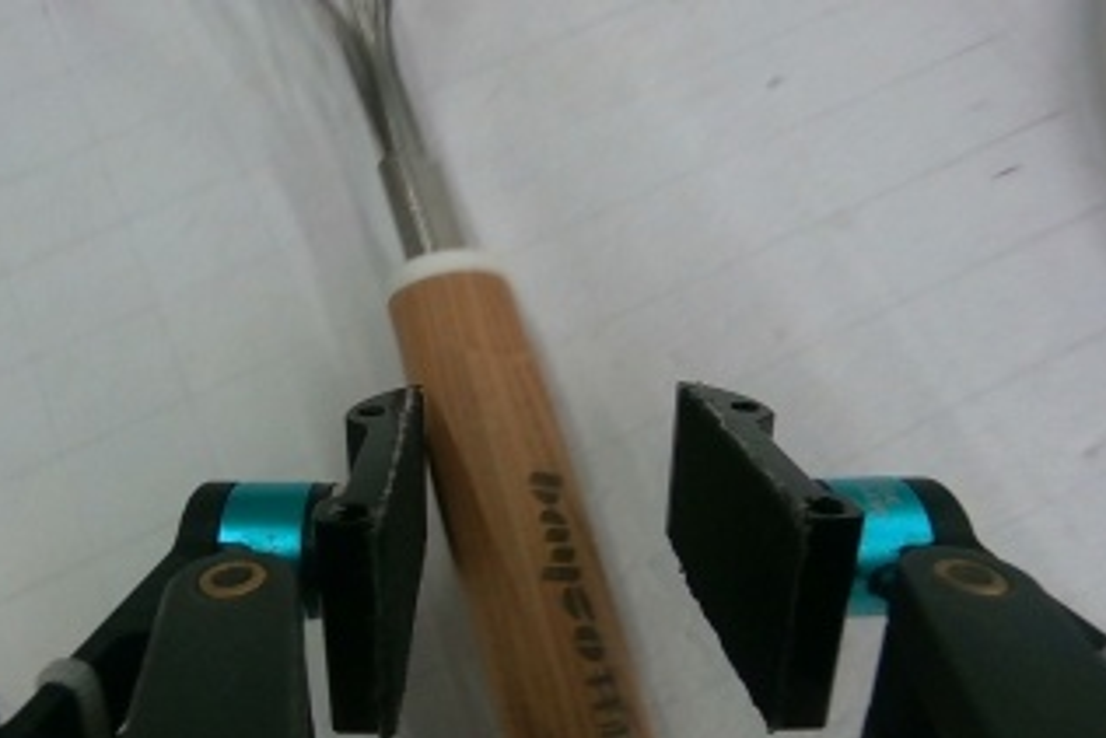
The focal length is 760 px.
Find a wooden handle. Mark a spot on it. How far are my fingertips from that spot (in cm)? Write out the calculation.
Where the fingertips would meet: at (531, 463), depth ≈ 11.2 cm
Wooden handle: at (558, 659), depth ≈ 8.1 cm
Forward = object depth − fingertip depth = 8.1 − 11.2 = -3.1 cm
Right of the fingertips ≈ 0.0 cm
Down from the fingertips ≈ 1.9 cm
Straight-line distance = √(forward² + right² + down²) = √((-3.1)² + 0.0² + 1.9²) = 3.6 cm
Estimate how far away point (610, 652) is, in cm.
8.3
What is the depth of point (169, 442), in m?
0.128
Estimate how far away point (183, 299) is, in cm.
13.6
